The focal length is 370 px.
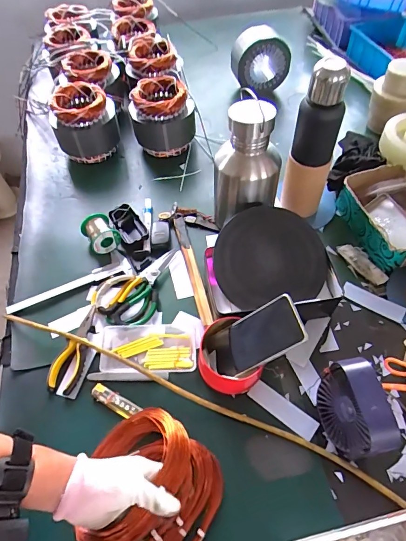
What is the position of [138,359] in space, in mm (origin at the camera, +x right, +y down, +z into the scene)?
(-106, 148, 615)

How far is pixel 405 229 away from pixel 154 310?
1.663 ft

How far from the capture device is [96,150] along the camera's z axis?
0.926m

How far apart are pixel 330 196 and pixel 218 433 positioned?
0.558m

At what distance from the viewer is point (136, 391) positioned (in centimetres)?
59.4

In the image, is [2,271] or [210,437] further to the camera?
[2,271]

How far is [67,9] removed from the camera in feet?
3.677

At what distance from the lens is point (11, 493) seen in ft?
1.197

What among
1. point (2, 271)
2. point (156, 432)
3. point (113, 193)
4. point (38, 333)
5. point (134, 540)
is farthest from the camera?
point (2, 271)

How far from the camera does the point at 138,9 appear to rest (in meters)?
1.138

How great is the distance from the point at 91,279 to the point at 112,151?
376 millimetres

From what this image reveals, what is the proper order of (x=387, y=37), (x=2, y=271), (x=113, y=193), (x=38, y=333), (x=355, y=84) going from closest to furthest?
(x=38, y=333)
(x=113, y=193)
(x=355, y=84)
(x=387, y=37)
(x=2, y=271)

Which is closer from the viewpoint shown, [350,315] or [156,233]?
[350,315]

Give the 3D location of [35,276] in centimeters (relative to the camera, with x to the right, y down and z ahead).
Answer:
(-33.4, 1.2, 73.9)

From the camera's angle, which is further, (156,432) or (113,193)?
(113,193)

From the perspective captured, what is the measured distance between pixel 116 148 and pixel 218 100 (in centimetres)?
46.1

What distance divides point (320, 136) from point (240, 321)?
356mm

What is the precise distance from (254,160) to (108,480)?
536 millimetres

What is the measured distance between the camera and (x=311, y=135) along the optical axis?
65.8cm

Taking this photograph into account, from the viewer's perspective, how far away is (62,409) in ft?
1.912

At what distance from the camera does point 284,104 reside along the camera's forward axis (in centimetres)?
110.1

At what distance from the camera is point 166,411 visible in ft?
1.812

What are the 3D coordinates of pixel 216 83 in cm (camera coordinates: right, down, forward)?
(4.4, -62.6, 124.4)
